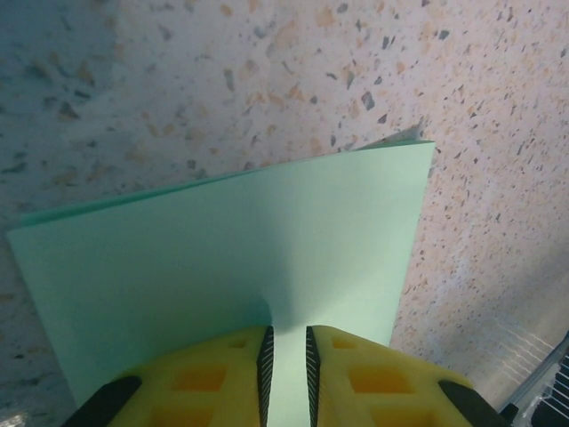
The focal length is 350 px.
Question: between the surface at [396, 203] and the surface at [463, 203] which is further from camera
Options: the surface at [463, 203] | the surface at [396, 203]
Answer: the surface at [463, 203]

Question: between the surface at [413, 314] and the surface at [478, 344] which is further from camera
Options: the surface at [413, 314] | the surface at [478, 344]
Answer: the surface at [478, 344]

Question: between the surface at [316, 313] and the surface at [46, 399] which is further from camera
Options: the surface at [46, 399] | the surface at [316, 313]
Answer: the surface at [316, 313]

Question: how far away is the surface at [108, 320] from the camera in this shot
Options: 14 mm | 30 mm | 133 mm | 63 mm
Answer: 63 mm

